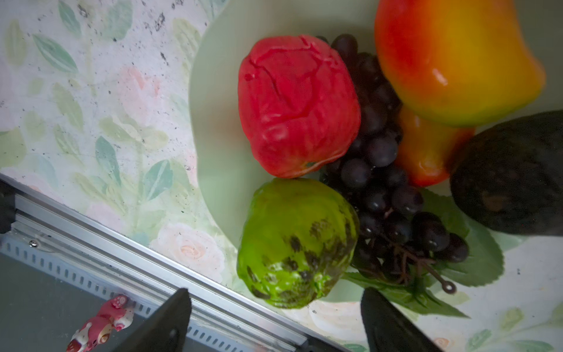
[request] Would a block dropped immediately to the image-right of the wrinkled red apple at (296, 103) crowd the space between the wrinkled red apple at (296, 103) and the small pink toy at (100, 323)?
[reply] no
[request] To put the green bell pepper at (296, 243) on the opposite side of the glossy yellow-orange mango at (456, 61) in the camera's view, should it be moved right or left?
[reply] right
[request] If the arm swaps the places of the flat green leaf at (481, 262) and the green bell pepper at (296, 243), which way does the green bell pepper at (296, 243) travel in the image, left or right?
[reply] right
[request] If the glossy yellow-orange mango at (456, 61) and the wrinkled red apple at (296, 103) traded places, would the wrinkled red apple at (296, 103) then be on the left or right of the glossy yellow-orange mango at (456, 61) in the photo?
[reply] right
[request] Tapping the small pink toy at (100, 323) on its left edge sends it which way, toward the centre or away from the centre of the image?
[reply] toward the centre
[request] Suppose the flat green leaf at (481, 262) moved straight down the image without any sideways drift. Would it end up in the right half of the frame?
[reply] yes
